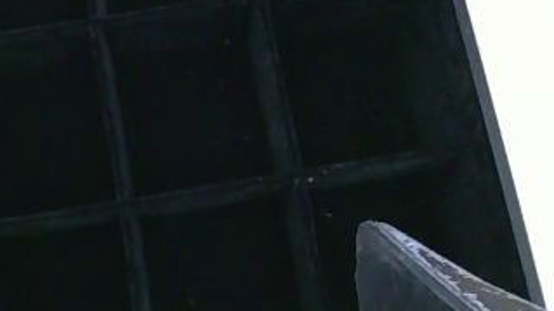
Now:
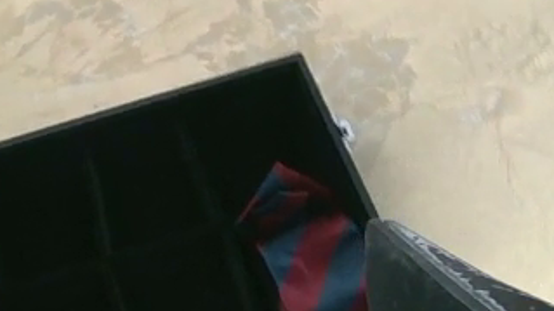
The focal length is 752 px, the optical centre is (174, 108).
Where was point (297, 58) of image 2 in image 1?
out of view
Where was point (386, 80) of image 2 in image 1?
out of view
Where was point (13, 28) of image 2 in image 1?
out of view
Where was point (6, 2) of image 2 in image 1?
out of view
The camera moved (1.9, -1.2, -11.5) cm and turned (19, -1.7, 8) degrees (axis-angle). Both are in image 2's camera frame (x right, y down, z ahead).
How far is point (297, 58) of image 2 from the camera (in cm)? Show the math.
Same point in image 1: out of view, so can't triangulate
Estimated depth ≈ 49.1 cm
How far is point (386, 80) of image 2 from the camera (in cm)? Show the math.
Same point in image 1: out of view, so can't triangulate
Estimated depth ≈ 56.4 cm
